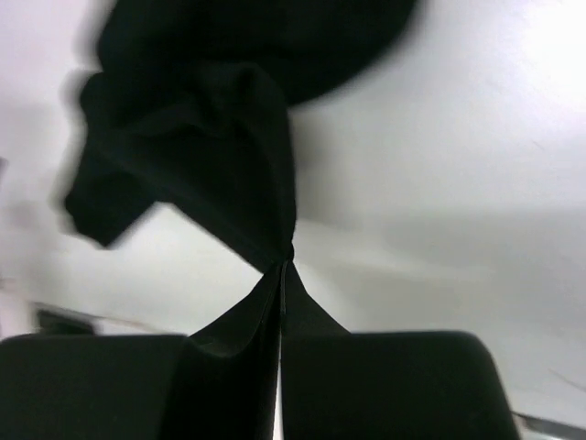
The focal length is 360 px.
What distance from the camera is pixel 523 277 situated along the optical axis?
6.79 inches

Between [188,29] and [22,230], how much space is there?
44.9 cm

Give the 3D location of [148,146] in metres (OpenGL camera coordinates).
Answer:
(-0.094, 0.050, -0.231)

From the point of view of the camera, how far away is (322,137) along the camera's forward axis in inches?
8.58

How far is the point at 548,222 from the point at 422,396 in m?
0.170

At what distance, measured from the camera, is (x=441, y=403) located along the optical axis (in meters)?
0.030

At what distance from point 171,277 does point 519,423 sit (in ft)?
0.909

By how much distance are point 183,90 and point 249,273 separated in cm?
13.7

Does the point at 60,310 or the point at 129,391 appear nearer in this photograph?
the point at 129,391

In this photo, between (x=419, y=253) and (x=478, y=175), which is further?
(x=419, y=253)

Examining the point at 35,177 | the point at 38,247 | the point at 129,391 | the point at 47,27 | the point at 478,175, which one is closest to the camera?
the point at 129,391

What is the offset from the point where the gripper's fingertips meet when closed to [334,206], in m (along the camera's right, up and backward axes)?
(0.030, 0.029, -0.073)

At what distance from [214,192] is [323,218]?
6.9 centimetres

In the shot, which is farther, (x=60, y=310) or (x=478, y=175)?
(x=60, y=310)

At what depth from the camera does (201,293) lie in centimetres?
31.0

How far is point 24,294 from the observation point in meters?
0.555

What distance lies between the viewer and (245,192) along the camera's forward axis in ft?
0.679

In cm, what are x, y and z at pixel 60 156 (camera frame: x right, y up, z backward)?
(-26.7, 7.6, -40.6)

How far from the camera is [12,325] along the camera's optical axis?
599 mm

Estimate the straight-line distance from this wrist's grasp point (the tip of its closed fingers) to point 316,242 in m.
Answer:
0.088

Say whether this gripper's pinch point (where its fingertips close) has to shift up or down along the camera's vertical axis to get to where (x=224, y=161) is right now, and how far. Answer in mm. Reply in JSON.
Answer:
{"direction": "up", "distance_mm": 56}

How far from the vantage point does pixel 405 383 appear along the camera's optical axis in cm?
3.1

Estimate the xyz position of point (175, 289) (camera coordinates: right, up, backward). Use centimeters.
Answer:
(-11.0, -6.1, -33.1)

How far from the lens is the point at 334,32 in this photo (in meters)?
0.193

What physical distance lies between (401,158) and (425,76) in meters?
0.042

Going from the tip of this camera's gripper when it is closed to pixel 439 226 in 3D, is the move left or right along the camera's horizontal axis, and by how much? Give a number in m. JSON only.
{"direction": "right", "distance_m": 0.082}

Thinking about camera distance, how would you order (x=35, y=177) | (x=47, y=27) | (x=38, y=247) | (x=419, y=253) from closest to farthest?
(x=419, y=253), (x=47, y=27), (x=35, y=177), (x=38, y=247)
